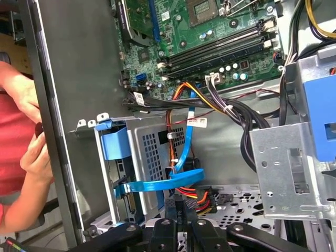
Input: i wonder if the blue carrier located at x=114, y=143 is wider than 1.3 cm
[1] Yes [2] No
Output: 1
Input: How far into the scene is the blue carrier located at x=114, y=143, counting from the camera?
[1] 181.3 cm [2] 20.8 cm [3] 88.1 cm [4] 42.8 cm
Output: 2
